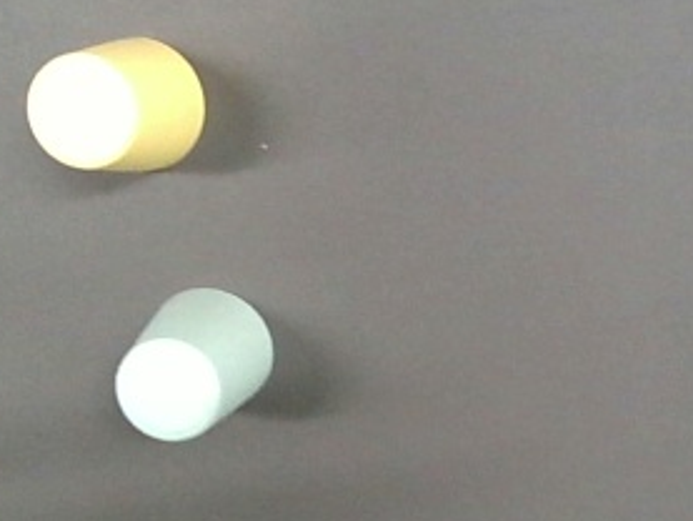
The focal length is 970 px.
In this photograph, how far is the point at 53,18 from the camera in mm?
567

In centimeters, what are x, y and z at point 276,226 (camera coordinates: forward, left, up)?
(57.5, 4.0, 1.9)

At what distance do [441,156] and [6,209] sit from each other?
0.859 ft

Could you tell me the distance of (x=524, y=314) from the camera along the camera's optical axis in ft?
1.858

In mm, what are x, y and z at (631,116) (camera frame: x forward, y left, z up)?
(536, -160, 80)

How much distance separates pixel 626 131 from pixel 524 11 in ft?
0.288

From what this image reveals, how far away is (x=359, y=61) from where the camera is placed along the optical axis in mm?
550

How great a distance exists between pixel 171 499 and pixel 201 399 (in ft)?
0.468

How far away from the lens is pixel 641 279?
1.815 ft

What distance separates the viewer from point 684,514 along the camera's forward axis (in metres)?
0.578

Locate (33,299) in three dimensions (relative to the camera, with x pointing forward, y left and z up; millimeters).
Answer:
(603, 190, -24)

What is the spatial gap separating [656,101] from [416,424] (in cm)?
23.6

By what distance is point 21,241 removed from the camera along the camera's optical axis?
597mm

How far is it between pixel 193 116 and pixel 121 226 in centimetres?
8.3

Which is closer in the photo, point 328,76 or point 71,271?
point 328,76

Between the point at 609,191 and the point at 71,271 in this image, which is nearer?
the point at 609,191

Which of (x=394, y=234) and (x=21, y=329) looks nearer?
(x=394, y=234)

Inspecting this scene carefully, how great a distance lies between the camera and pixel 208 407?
0.508 metres

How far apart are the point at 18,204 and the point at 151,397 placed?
0.165m

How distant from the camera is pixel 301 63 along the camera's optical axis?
0.554 metres

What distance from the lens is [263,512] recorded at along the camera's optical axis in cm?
61.2
